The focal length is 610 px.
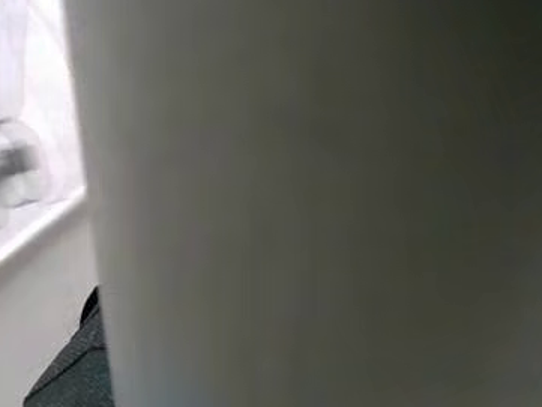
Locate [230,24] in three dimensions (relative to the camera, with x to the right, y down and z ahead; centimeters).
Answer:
(-0.3, -1.2, 4.2)

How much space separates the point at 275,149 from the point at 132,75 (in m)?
0.01

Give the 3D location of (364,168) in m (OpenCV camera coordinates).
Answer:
(0.007, -0.003, 0.045)

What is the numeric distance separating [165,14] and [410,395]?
37 millimetres

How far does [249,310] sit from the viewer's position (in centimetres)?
5.2

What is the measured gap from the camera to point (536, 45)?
0.131ft

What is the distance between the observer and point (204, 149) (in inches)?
1.83

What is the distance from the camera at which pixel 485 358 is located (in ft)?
0.17

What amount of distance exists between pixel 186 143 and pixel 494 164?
0.073ft

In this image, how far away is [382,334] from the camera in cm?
5.1

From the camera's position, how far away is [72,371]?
0.07 m

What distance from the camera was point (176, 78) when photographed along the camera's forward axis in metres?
0.04

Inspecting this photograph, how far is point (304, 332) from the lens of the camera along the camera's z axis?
0.05m

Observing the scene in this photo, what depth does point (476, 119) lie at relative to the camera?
0.138 ft

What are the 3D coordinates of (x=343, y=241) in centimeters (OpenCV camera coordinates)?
(0.5, 0.3, 4.7)

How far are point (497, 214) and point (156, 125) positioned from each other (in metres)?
0.03

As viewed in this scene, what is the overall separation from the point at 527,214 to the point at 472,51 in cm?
1.3
